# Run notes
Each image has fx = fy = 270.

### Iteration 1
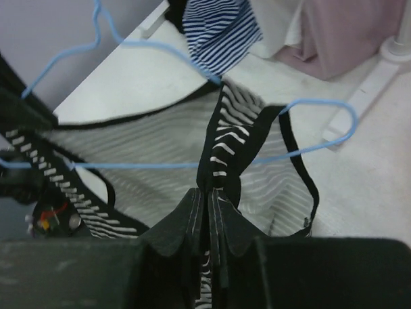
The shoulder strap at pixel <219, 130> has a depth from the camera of 0.162 m.
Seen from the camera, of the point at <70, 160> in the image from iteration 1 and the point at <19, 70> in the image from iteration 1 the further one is the point at <19, 70> in the image from iteration 1.
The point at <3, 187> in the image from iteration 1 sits 0.443 m from the camera.

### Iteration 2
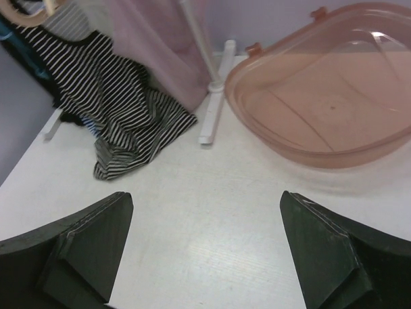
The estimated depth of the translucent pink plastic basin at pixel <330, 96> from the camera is 0.607 m.
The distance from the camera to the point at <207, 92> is 0.725 m.
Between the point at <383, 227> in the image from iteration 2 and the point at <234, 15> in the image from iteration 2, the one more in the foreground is the point at <383, 227> in the image from iteration 2.
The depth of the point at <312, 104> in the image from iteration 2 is 0.610 m.
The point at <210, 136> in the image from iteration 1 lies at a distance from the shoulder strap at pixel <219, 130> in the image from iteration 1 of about 0.007 m.
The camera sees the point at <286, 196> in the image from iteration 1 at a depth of 0.286 m.
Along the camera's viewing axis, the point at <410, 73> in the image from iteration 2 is 0.559 m out.
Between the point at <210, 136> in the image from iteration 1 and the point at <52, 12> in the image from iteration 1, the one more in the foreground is the point at <210, 136> in the image from iteration 1.
